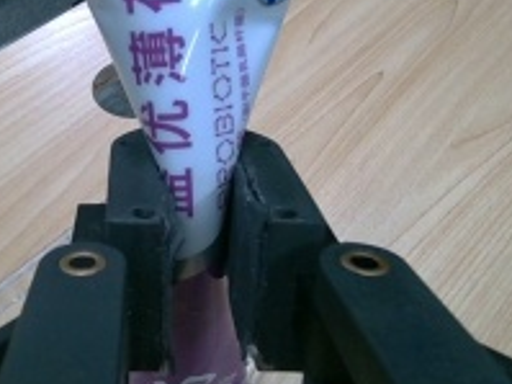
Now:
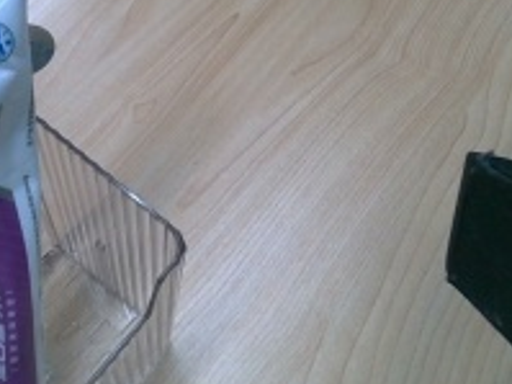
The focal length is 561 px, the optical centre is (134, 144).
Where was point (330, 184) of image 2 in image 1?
out of view
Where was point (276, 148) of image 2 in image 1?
[442, 233]
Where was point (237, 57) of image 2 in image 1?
[386, 121]
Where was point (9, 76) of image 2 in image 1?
moved
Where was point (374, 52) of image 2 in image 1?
out of view
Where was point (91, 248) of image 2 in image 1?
hidden
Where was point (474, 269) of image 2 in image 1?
on the gripper
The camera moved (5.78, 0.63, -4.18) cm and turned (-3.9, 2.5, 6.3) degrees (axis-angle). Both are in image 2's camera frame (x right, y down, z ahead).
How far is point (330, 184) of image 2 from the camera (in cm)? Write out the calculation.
In image 1: out of view, so can't triangulate
Depth ≈ 29.9 cm
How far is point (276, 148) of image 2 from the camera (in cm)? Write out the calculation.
In image 1: (442, 233)
Lens distortion: small
With the camera's turn undone = (442, 233) rotated by (3.9, -2.5, -6.3) degrees = (415, 161)
Parallax in x = 415 − 276 = 139 px
Pixels from centre = 415 − 134 = 281 px
Depth = (focal length × move right − pixels from centre × move ahead) ÷ parallax = (561 × 5.78 − 281 × (-4.18)) ÷ 139 = (3242.58 − (-1174.58)) ÷ 139 = 4417.16 ÷ 139 = 31.8 cm
